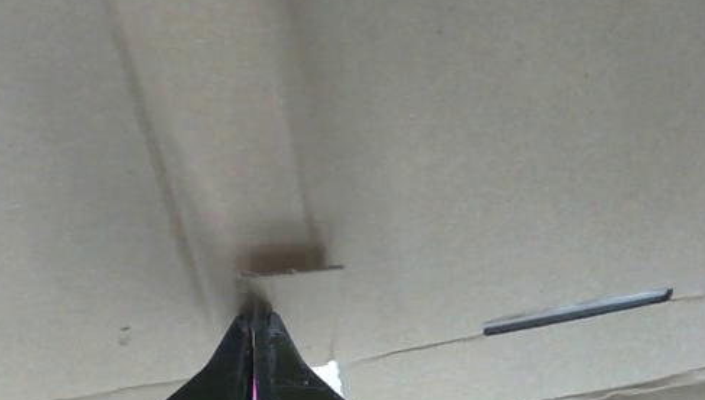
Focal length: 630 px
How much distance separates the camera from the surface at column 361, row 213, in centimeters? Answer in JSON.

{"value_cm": 15}

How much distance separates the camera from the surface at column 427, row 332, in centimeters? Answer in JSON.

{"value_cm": 17}

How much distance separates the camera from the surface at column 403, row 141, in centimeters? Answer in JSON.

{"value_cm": 14}

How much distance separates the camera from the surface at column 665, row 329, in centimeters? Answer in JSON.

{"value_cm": 18}

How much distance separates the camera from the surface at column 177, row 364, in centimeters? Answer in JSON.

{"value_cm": 16}

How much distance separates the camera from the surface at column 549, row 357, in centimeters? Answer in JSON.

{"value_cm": 18}

